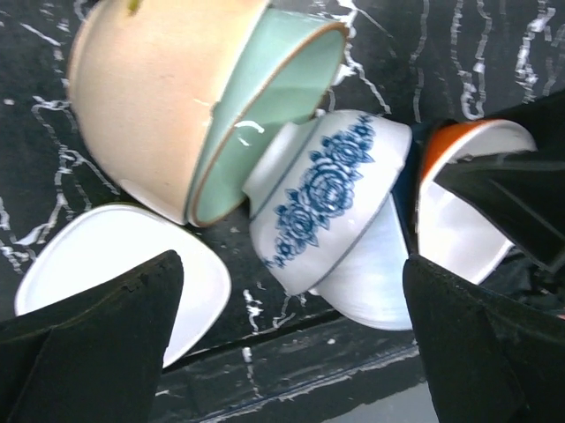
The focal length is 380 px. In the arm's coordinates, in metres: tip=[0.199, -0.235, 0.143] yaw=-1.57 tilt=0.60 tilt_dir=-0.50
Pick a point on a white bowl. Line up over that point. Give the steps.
White bowl: at (118, 235)
Where the gripper would land: (261, 214)
Offset right in the image ≈ -0.074 m
Offset up in the image ≈ -0.017 m
Image right, in the arm's axes = (cos(yaw), sin(yaw)) = (cos(-1.57), sin(-1.57)) = (0.001, -1.000)
Image up, in the arm's axes = (-sin(yaw), cos(yaw)) = (1.000, 0.001)
Move = offset right × image right + offset up × image up = -0.074 × (0.001, -1.000) + (-0.017) × (1.000, 0.001) = (-0.017, 0.074) m
New position = tip + move = (0.199, -0.235) + (-0.017, 0.074) = (0.182, -0.161) m
Distance to move = √((-0.017)² + 0.074²) = 0.076 m
Lined up already (within 0.02 m)? 0.076 ≥ 0.02, so no
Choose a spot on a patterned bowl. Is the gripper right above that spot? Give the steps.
Patterned bowl: at (319, 184)
Where the gripper would land: (261, 214)
Offset right in the image ≈ 0.025 m
Offset up in the image ≈ 0.019 m
Image right, in the arm's axes = (cos(yaw), sin(yaw)) = (cos(-1.57), sin(-1.57)) = (0.001, -1.000)
Image up, in the arm's axes = (-sin(yaw), cos(yaw)) = (1.000, 0.001)
Move = offset right × image right + offset up × image up = 0.025 × (0.001, -1.000) + 0.019 × (1.000, 0.001) = (0.019, -0.025) m
New position = tip + move = (0.199, -0.235) + (0.019, -0.025) = (0.218, -0.260) m
Distance to move = √(0.019² + (-0.025)²) = 0.031 m
Lined up (within 0.02 m)? 0.031 ≥ 0.02, so no
